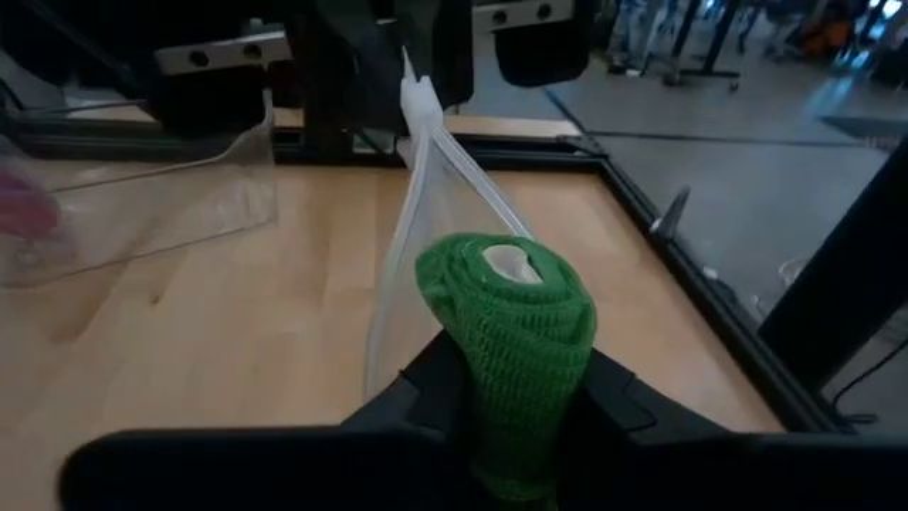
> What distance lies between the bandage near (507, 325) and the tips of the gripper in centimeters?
3.1 cm
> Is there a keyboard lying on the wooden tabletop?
No.
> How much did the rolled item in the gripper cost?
The photo can't show that.
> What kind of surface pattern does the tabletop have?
Light wood grain
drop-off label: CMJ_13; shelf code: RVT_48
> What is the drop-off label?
CMJ_13
